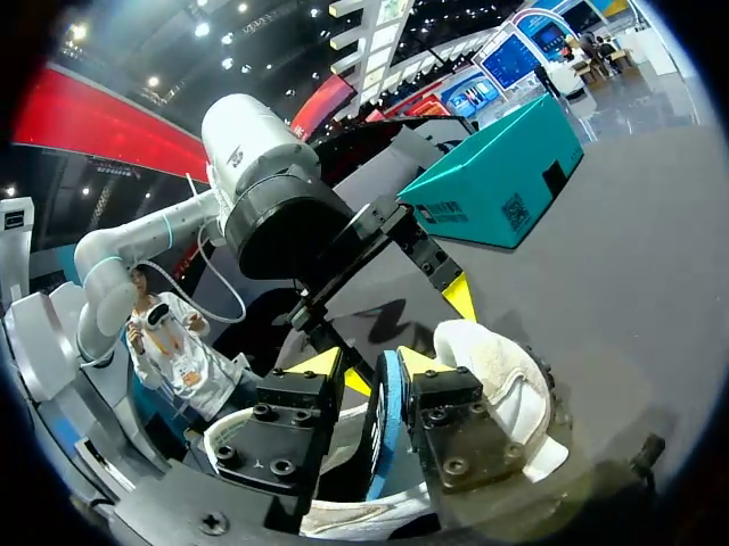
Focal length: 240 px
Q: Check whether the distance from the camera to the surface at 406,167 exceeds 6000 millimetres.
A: no
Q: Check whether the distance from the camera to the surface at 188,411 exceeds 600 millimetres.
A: yes
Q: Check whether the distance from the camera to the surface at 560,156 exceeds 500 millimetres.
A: no
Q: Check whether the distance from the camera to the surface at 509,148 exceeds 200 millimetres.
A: yes
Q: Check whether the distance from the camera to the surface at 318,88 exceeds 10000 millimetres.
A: no
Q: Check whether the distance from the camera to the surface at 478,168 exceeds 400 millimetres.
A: no
